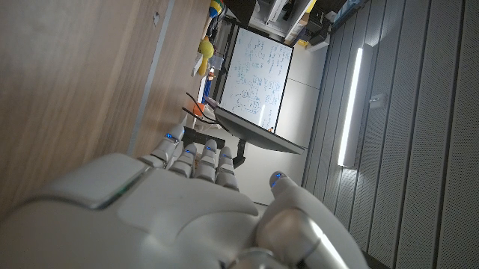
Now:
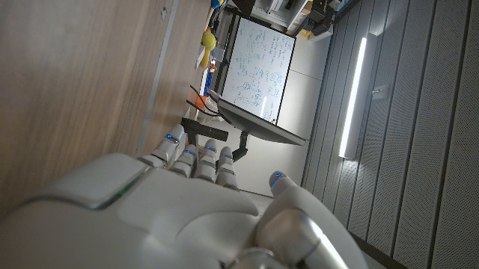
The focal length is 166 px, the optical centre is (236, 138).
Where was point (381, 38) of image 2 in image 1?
[376, 49]
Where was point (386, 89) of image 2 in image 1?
[383, 98]
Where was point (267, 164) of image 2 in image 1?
[265, 173]
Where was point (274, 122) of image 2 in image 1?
[272, 130]
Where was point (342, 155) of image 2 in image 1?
[341, 163]
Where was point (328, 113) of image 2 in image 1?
[326, 122]
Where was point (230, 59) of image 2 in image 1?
[228, 67]
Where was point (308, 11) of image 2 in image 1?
[305, 22]
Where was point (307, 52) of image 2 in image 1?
[305, 61]
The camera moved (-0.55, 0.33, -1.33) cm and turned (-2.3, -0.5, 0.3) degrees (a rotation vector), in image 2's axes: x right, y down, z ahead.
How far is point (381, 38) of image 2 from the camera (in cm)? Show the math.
In image 1: (376, 49)
Lens distortion: small, but non-square pixels can throw off triangulation
Depth ≈ 166.3 cm
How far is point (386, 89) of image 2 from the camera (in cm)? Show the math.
In image 1: (383, 98)
Lens distortion: small
Without the rotation = (383, 98) rotated by (2.3, 0.5, -0.3) degrees = (387, 90)
Disparity in x = 387 − 386 = 1 px, too small to triangulate
Depth ≈ 148.9 cm
